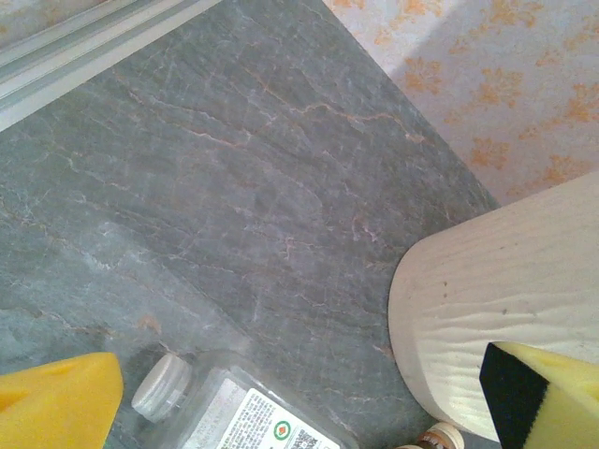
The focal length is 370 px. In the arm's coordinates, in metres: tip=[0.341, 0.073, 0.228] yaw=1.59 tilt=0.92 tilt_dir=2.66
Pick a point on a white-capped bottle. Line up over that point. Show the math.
White-capped bottle: at (239, 412)
Going straight down, the gripper lands at: (149, 353)
Error right in the image ≈ 0.051 m
Error up in the image ≈ -0.037 m
Image right, in the arm's axes = (cos(yaw), sin(yaw)) = (cos(1.59), sin(1.59)) = (-0.019, 1.000)
Image up, in the arm's axes = (-sin(yaw), cos(yaw)) = (-1.000, -0.019)
Move = error right · image right + error up · image up = 0.051 · (-0.019, 1.000) + (-0.037) · (-1.000, -0.019) = (0.036, 0.052) m
New position = tip + move = (0.341, 0.073) + (0.036, 0.052) = (0.377, 0.125) m
Length of the move = √(0.036² + 0.052²) = 0.063 m
Lined up before the move (within 0.02 m)? 0.063 ≥ 0.02, so no
